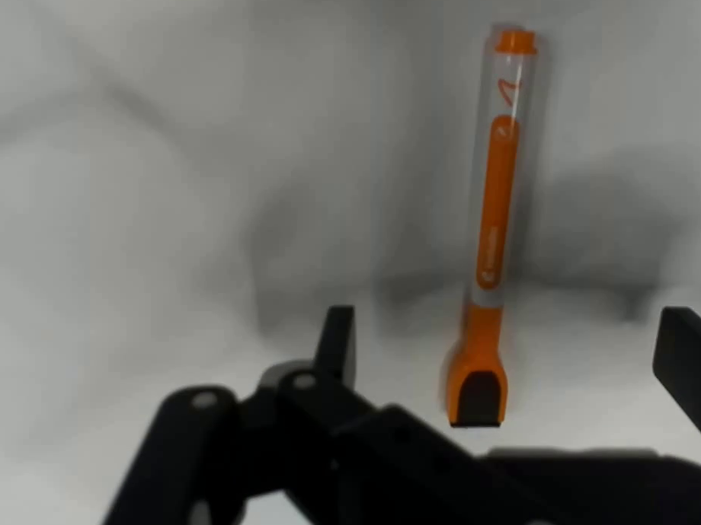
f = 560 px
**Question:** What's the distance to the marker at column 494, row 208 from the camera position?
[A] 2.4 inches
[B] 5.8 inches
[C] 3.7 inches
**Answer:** B

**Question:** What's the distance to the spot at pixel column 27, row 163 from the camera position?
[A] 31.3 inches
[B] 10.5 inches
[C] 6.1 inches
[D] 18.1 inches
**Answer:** C

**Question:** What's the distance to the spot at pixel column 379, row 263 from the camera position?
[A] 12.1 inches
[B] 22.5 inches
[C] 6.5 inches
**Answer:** C

